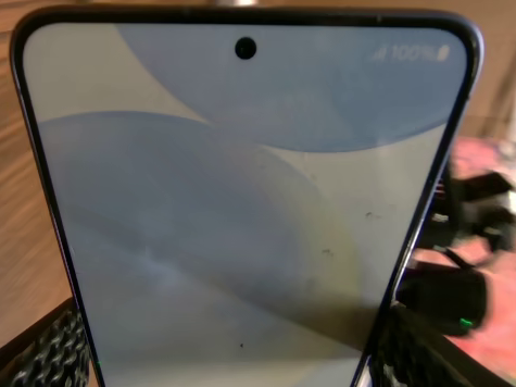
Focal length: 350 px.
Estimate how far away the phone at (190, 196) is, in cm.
7.0
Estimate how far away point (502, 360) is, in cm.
124.6
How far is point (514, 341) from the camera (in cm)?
117.0
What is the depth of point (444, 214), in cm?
25.1
